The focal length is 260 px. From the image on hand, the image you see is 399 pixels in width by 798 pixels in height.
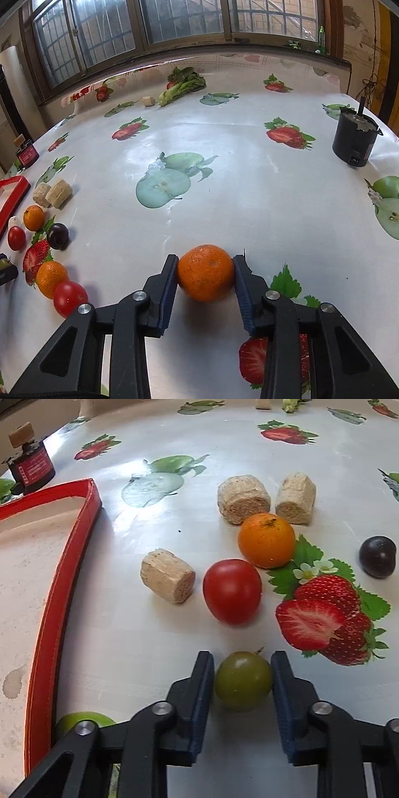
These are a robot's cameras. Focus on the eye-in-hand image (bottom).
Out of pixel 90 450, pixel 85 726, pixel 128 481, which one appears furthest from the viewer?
pixel 90 450

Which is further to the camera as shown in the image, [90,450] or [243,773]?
[90,450]

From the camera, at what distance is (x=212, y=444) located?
26.3 centimetres

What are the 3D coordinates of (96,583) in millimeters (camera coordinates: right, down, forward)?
(-72, -10, 170)

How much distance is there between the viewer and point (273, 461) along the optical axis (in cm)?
23.0

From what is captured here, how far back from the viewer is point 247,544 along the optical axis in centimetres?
14.6

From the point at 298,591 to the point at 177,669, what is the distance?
0.08 metres

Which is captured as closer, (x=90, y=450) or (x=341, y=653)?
(x=341, y=653)

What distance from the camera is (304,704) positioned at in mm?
78

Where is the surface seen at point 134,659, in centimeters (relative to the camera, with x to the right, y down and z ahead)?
(-3.6, 3.3, 13.7)

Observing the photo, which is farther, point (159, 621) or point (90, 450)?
point (90, 450)

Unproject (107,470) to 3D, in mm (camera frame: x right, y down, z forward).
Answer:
(-112, -144, 262)

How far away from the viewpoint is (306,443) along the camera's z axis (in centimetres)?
25.1

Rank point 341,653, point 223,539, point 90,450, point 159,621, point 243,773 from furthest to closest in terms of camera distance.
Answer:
1. point 90,450
2. point 223,539
3. point 159,621
4. point 341,653
5. point 243,773

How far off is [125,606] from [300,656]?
0.10 meters

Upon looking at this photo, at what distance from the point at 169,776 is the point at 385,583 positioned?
17.1 centimetres

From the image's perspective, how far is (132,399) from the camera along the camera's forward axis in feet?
1.37

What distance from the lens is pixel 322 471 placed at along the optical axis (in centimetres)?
21.4

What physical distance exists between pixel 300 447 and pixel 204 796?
326 millimetres

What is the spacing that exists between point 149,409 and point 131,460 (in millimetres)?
236

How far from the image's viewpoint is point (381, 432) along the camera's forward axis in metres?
0.28

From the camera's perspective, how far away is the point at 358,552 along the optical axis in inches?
6.14

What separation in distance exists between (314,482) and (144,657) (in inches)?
8.03
